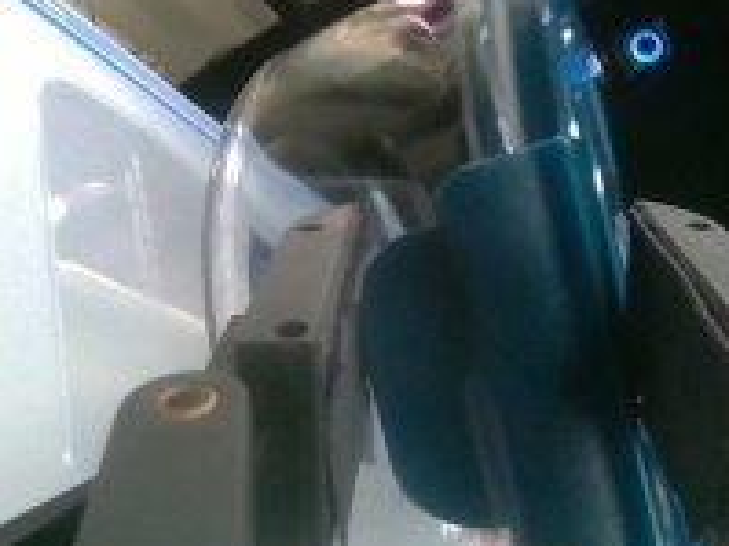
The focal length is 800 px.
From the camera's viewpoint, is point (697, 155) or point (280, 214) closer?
point (280, 214)

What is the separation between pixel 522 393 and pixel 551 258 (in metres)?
0.016

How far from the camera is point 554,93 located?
0.095 meters

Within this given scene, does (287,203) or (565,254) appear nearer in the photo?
(565,254)

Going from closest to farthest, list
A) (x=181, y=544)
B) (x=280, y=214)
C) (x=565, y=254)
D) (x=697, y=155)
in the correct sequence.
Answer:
1. (x=181, y=544)
2. (x=565, y=254)
3. (x=280, y=214)
4. (x=697, y=155)

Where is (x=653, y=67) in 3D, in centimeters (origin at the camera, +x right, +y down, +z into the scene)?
(52.3, -37.0, 137.9)

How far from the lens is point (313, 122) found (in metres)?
0.147

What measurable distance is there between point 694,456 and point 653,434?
1.0cm

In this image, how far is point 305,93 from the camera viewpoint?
0.151 metres

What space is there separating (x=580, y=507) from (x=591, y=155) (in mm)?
41

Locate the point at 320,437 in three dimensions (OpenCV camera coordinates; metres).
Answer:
(-0.004, 0.016, 0.079)

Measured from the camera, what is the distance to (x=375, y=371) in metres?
0.103

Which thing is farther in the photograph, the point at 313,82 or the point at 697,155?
the point at 697,155

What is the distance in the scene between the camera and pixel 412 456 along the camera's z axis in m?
0.106

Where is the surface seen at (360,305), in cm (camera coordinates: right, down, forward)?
(0.0, 0.4, 9.9)

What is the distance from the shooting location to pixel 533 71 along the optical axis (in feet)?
0.320

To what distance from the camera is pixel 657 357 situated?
89 millimetres

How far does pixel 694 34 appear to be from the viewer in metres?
1.358

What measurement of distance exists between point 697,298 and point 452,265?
29 mm

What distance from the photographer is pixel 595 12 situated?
1429 millimetres

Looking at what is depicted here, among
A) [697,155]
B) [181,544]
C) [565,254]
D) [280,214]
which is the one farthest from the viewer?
[697,155]

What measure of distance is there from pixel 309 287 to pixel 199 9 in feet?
5.440
